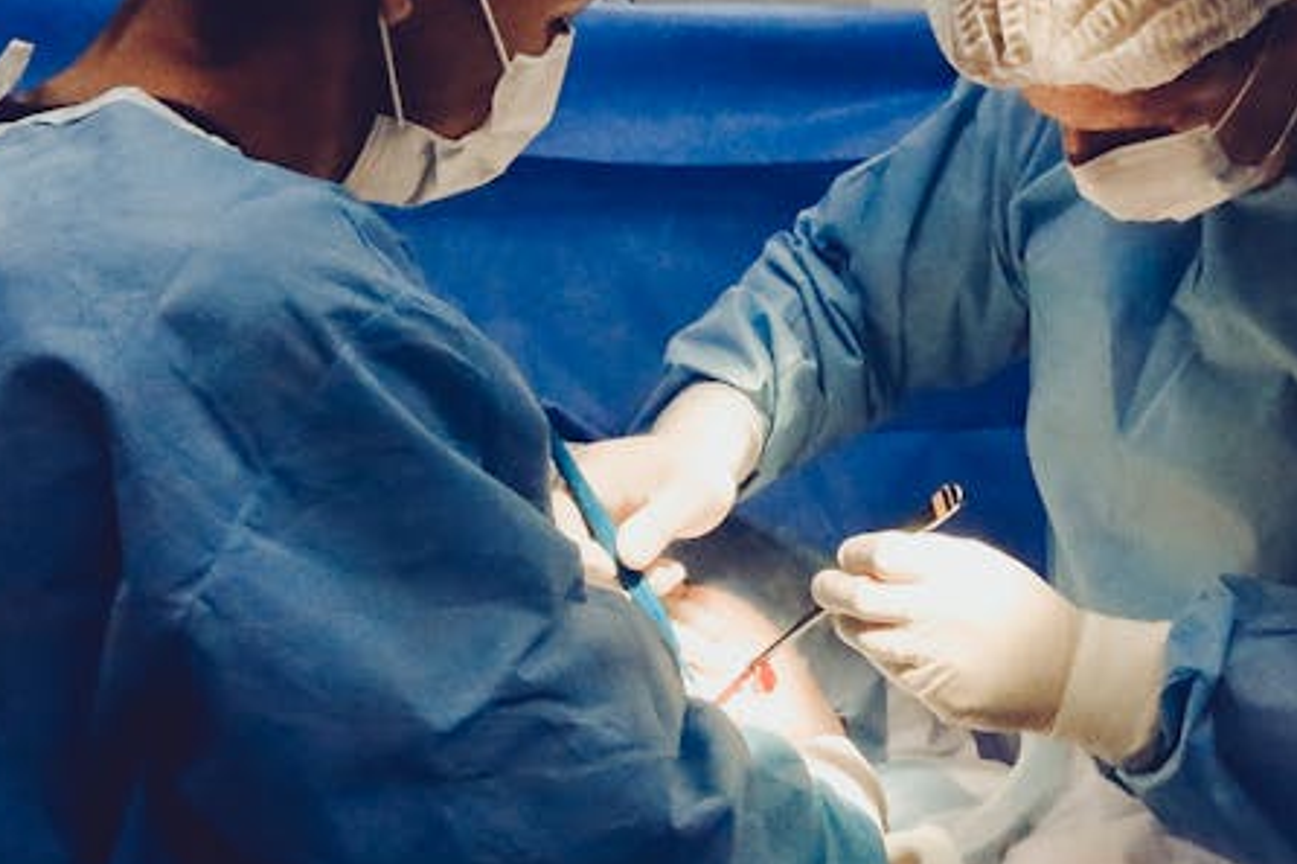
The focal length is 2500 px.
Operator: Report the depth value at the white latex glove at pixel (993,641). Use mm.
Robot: 1542 mm.
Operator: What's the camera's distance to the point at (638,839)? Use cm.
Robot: 116.0 cm.
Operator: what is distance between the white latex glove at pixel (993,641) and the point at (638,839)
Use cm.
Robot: 42.6 cm.
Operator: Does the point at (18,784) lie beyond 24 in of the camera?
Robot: Yes.
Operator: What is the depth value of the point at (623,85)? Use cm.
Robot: 203.9 cm.
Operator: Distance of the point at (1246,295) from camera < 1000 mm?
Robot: No.
